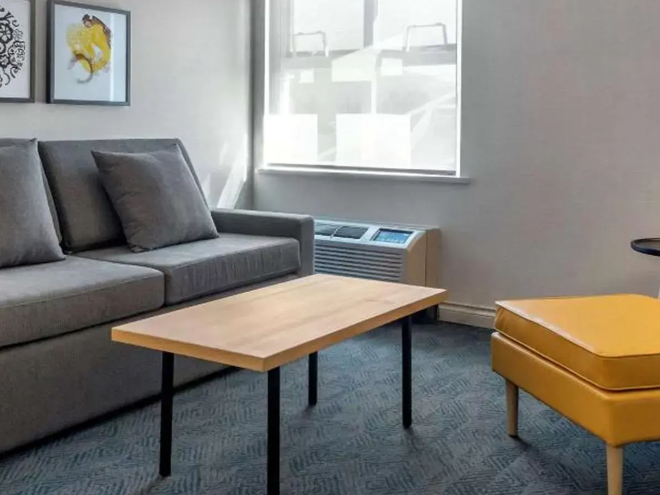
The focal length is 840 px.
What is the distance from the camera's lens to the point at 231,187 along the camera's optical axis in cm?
497

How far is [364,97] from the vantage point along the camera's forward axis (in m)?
4.74

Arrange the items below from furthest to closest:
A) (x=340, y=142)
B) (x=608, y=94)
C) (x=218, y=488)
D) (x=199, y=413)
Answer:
(x=340, y=142)
(x=608, y=94)
(x=199, y=413)
(x=218, y=488)

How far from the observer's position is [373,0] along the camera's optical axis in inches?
183

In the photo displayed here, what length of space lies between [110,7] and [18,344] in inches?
81.8

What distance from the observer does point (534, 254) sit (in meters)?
4.30

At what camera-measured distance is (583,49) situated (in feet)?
13.4

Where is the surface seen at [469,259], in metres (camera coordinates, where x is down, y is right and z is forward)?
(0.05, 0.71, 4.48)

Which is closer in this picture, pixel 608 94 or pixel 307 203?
pixel 608 94

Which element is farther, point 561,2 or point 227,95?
point 227,95

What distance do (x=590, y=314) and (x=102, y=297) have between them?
1.59 metres

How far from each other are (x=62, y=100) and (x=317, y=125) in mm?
1603

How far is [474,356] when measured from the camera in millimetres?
3910

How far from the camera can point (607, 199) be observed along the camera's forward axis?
4.10 meters

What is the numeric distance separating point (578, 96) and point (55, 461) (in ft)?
9.51

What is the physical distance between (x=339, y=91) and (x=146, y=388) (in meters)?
2.37

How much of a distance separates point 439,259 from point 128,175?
69.5 inches

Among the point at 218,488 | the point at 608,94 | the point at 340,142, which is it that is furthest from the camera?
the point at 340,142

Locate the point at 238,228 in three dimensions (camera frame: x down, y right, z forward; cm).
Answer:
(-10, -46, 410)

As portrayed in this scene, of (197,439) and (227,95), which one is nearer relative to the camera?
(197,439)

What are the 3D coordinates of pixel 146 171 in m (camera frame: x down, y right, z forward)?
(-0.34, -0.82, 3.67)

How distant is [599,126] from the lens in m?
4.08

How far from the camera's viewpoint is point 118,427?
2.87 m
